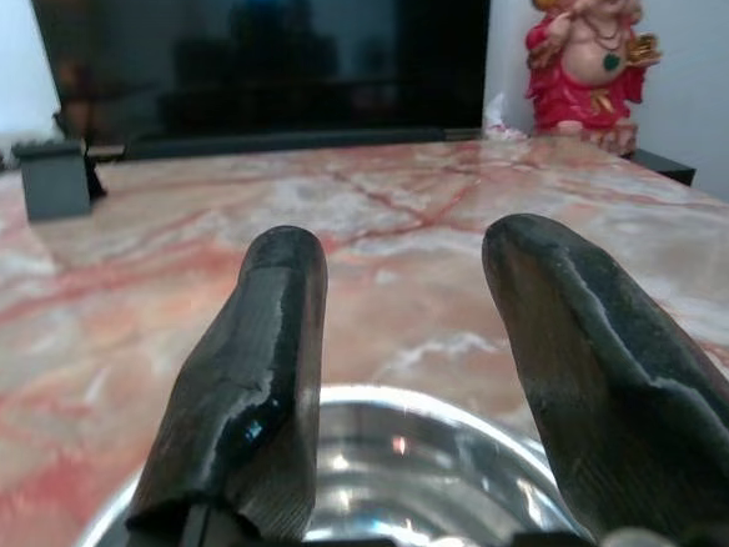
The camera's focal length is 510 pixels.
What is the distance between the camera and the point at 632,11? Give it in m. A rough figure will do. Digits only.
1.21

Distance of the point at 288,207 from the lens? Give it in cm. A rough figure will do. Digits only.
53

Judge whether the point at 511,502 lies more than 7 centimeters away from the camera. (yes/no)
Yes.

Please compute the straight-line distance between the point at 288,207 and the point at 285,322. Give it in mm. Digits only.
478

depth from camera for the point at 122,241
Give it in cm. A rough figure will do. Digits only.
47

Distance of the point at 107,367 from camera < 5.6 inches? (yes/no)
No.

